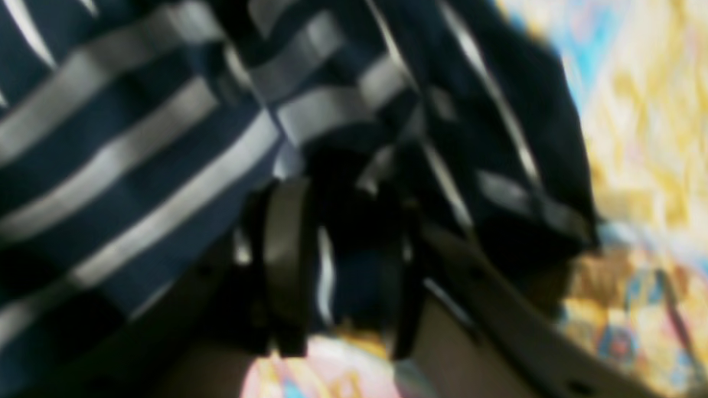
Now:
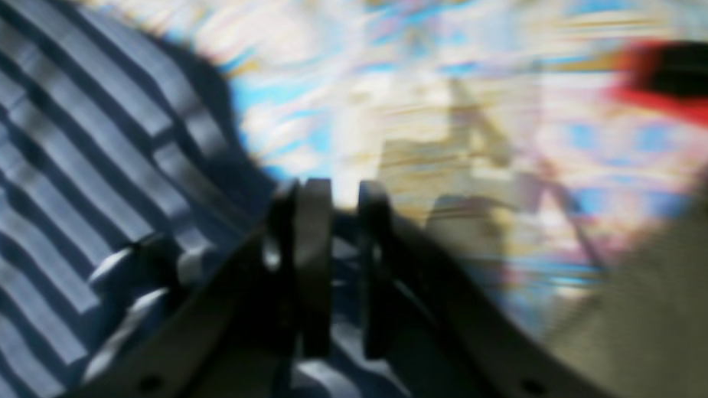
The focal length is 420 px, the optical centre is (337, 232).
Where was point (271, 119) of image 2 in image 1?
out of view
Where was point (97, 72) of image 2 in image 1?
out of view
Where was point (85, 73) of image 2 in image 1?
out of view
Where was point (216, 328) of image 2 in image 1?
on the gripper
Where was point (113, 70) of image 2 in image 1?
out of view
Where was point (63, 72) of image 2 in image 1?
out of view
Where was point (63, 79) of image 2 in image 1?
out of view
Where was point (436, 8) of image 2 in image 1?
out of view
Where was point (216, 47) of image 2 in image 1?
out of view
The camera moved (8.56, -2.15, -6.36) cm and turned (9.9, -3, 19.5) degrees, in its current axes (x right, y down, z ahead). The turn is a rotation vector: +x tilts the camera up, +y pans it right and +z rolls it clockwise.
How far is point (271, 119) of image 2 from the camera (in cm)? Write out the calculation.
Match in image 1: out of view, so can't triangulate
Depth by eye ≈ 23.1 cm
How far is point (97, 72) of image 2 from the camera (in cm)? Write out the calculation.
Match in image 1: out of view, so can't triangulate
Depth by eye ≈ 24.9 cm
